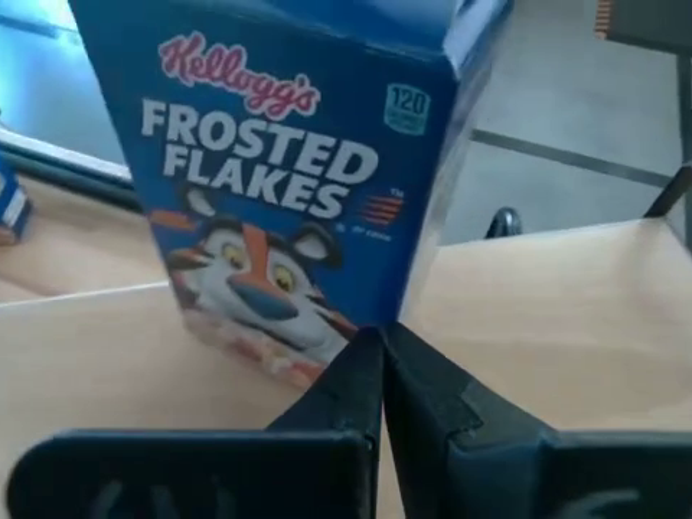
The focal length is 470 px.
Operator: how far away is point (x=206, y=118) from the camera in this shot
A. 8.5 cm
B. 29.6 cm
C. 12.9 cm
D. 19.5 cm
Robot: A
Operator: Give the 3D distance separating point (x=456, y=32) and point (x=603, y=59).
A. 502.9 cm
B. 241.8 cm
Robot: B
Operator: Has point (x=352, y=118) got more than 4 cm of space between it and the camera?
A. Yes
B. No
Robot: A
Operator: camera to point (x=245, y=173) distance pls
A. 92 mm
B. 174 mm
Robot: A
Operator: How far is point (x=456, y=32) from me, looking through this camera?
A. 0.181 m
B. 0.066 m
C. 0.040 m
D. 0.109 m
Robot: B
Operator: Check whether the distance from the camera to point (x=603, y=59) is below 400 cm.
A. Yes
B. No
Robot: A
